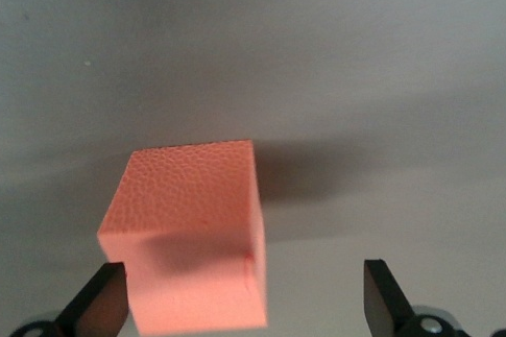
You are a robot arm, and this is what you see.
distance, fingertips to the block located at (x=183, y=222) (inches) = 1.4
